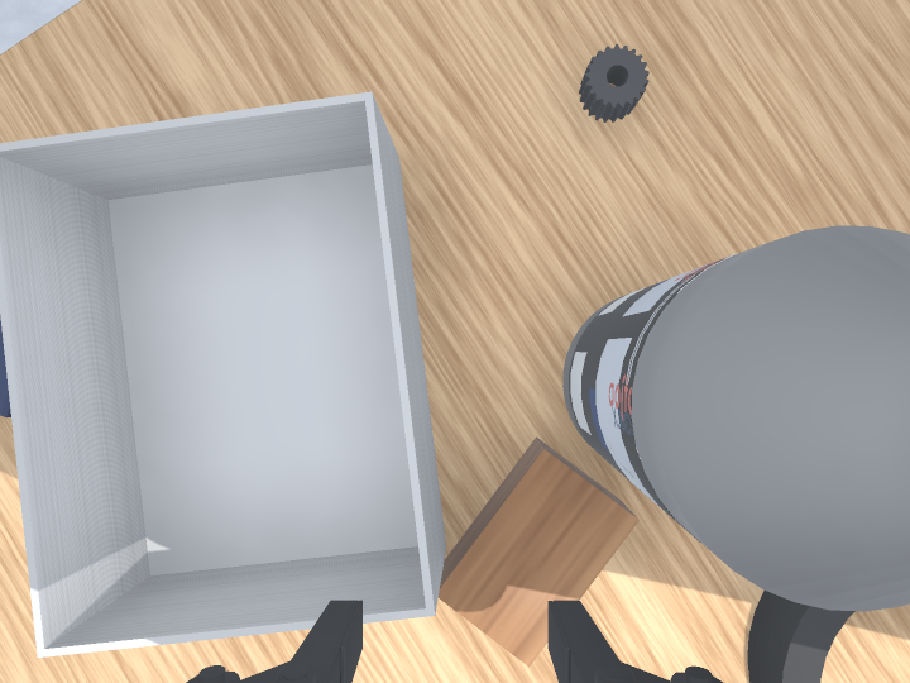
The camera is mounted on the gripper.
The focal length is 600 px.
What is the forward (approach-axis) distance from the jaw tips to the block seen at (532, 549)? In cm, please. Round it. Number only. 4
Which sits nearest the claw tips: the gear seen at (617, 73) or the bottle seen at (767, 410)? bottle
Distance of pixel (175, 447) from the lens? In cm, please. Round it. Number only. 22
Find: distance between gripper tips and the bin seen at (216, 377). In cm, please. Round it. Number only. 12
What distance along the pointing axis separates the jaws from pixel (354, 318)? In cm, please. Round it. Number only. 7
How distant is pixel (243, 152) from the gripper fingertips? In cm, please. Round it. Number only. 15
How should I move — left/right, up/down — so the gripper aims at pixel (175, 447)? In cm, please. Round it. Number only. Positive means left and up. 10, 3
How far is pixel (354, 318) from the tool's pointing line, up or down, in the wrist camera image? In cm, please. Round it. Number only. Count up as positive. 8
